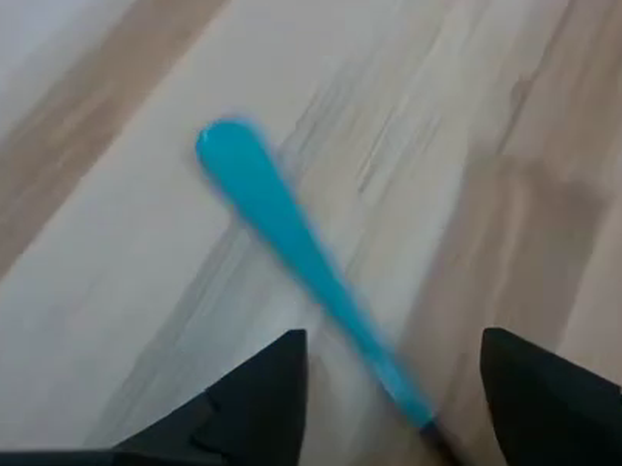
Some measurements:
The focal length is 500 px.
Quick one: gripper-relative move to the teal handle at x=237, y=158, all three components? 0.041 m to the left, 0.036 m up and 0.042 m forward.
